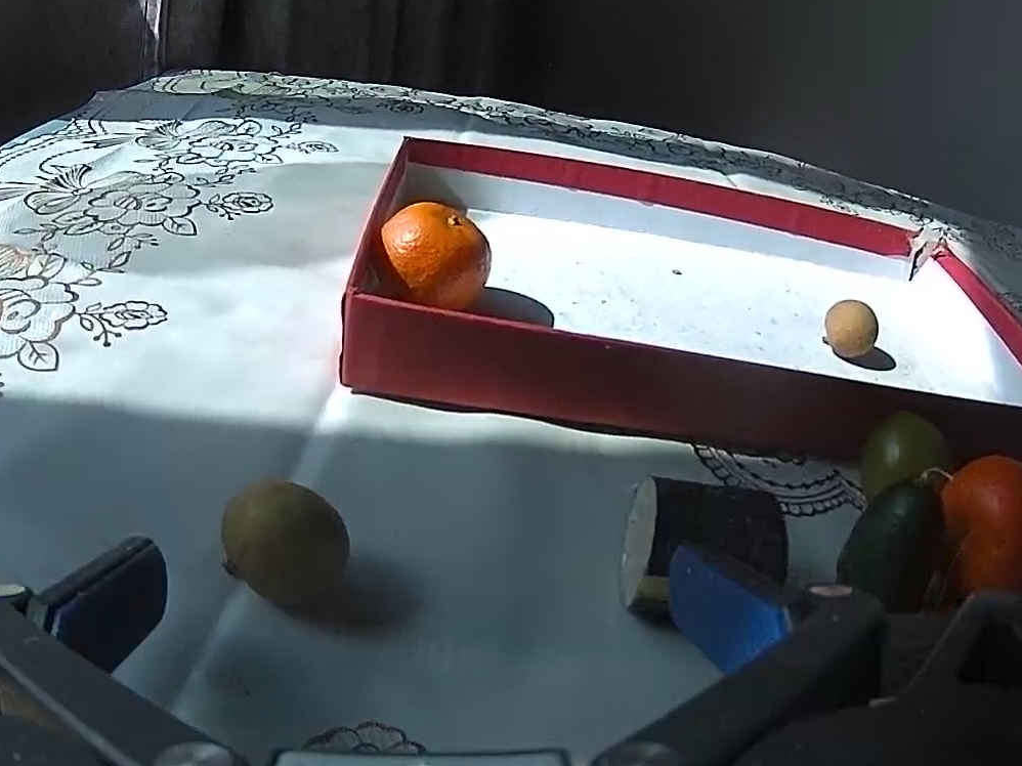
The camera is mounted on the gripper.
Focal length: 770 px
How much jaw opening does the green fruit seen at (285, 543) require?
=> 28mm
depth of the green fruit seen at (285, 543)
=> 158mm
